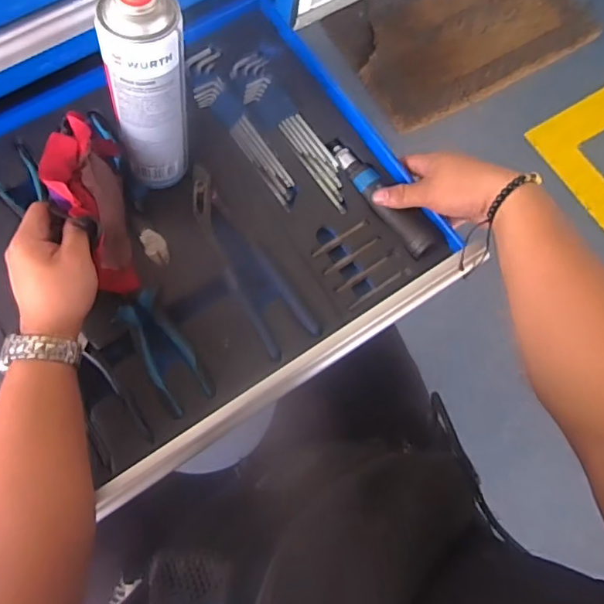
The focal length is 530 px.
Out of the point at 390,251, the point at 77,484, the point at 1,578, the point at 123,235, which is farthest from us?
the point at 390,251

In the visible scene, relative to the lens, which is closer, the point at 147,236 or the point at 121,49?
the point at 121,49

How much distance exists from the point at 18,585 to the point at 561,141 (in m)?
1.543

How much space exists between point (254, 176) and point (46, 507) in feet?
1.226

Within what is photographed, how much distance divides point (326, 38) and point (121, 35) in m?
1.290

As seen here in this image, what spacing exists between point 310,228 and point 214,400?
0.674 ft

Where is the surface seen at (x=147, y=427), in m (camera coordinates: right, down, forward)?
(-0.147, 0.118, 0.495)

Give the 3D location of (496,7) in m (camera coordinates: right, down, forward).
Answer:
(0.581, -0.890, 1.611)

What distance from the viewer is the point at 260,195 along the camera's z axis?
22.48 inches

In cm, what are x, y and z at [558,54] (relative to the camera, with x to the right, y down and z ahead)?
(73.4, -71.8, 157.0)

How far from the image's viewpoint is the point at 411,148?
1484 mm

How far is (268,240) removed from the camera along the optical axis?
554mm

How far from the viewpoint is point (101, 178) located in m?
0.469

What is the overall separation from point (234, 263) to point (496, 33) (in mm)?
1401

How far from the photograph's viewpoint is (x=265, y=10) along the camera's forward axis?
0.618 m

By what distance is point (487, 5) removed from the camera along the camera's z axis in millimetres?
1615

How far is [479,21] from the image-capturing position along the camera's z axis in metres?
1.617

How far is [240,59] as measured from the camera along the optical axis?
61.2cm

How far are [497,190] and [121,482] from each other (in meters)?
0.421

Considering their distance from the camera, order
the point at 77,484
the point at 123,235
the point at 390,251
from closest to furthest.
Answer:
the point at 77,484 < the point at 123,235 < the point at 390,251

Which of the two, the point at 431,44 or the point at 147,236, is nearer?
the point at 147,236

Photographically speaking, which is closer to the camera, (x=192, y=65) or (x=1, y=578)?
(x=1, y=578)

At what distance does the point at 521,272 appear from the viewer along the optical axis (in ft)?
1.594
